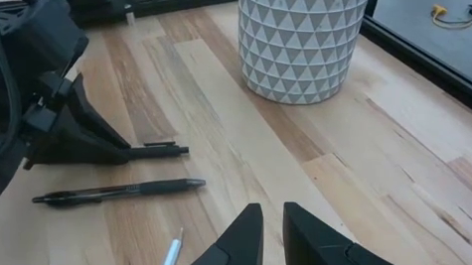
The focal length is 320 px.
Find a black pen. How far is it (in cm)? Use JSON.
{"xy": [69, 198], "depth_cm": 26.6}
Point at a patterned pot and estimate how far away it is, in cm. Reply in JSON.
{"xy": [298, 23], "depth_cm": 29.6}
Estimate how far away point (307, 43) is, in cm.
30.9
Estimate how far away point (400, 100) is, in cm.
37.8
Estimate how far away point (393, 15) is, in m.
2.590
